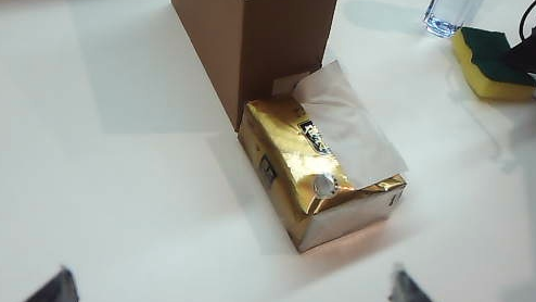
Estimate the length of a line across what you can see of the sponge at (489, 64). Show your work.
Real size ≈ 11.3 cm
Endpoints: (465, 27), (514, 100)
Apparent size = √((514 - 465)² + (100 - 27)²) = 88 px
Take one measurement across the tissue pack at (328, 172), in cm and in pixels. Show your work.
Real size ≈ 13.4 cm
Endpoints: (289, 97), (357, 228)
Apparent size = √((357 - 289)² + (228 - 97)²) = 148 px
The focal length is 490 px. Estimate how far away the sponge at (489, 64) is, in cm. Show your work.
Distance = focal length · real size / apparent size = 490 · 11.3 / 88 = 62.9 cm
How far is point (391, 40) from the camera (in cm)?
65.8
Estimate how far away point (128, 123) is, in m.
0.500
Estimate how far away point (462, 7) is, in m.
0.644
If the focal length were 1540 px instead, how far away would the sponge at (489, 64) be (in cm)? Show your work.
Distance = focal length · real size / apparent size = 1540 · 11.3 / 88 = 197.8 cm
